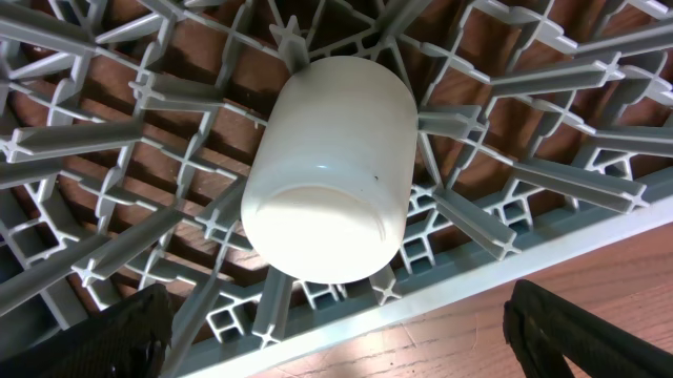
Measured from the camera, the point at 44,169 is 189 mm away.
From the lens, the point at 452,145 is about 216 mm away.
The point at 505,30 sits 206 mm from the camera.
